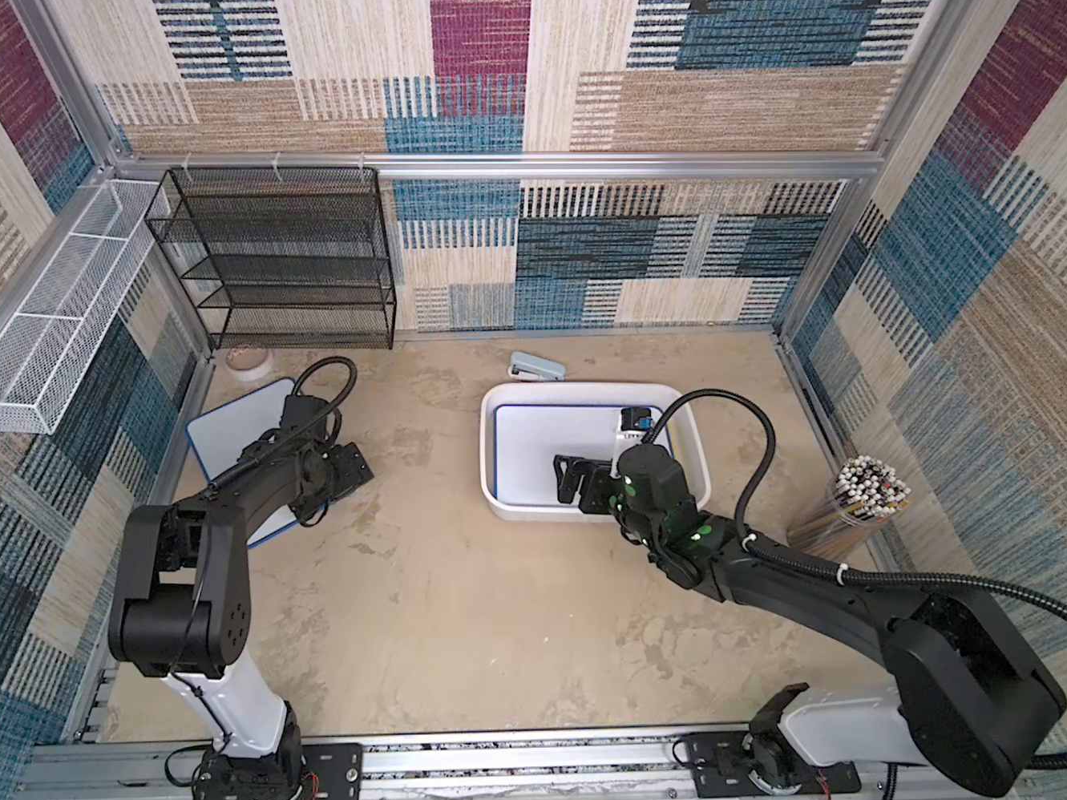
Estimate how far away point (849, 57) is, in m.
0.861
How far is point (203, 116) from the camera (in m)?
0.911
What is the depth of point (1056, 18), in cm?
68.0
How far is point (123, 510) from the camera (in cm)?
97.7
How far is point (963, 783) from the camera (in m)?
0.446
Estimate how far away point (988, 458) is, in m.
0.789
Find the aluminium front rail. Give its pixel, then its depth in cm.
(482, 779), 75.8 cm
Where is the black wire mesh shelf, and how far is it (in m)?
(268, 257), 1.118 m
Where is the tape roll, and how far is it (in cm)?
(243, 361), 119.2 cm
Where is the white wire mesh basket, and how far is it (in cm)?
(26, 379), 71.6 cm
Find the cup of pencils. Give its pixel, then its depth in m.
(863, 492), 0.789 m
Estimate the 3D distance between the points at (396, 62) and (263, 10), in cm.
18.0
